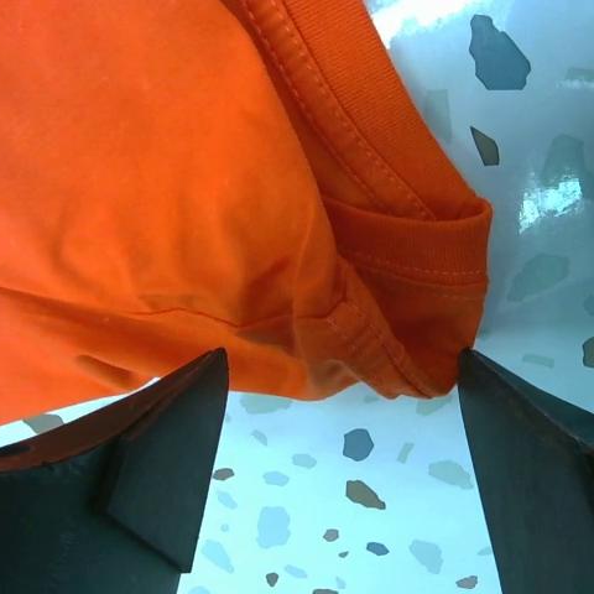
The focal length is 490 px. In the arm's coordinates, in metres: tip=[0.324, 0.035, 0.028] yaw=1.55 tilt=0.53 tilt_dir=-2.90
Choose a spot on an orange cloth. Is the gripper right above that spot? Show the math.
Orange cloth: pixel (183, 178)
Where the gripper would land: (341, 363)
Offset right in the image ≈ -0.047 m
Offset up in the image ≈ 0.054 m
Image right, in the arm's axes = (cos(yaw), sin(yaw)) = (cos(1.55), sin(1.55)) = (0.021, 1.000)
Image up, in the arm's axes = (-sin(yaw), cos(yaw)) = (-1.000, 0.021)
Move = offset right * image right + offset up * image up = -0.047 * (0.021, 1.000) + 0.054 * (-1.000, 0.021) = (-0.055, -0.046) m
New position = tip + move = (0.324, 0.035) + (-0.055, -0.046) = (0.269, -0.011) m
Length of the move = sqrt((-0.055)^2 + (-0.046)^2) = 0.072 m
Lined up (within 0.02 m)? 0.072 >= 0.02, so no
